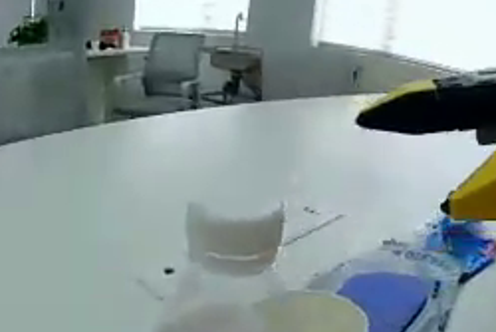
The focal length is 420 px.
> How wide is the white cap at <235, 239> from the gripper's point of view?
~1.7 cm.
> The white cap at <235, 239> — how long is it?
~3.1 cm.
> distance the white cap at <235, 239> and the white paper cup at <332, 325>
~12.9 cm.
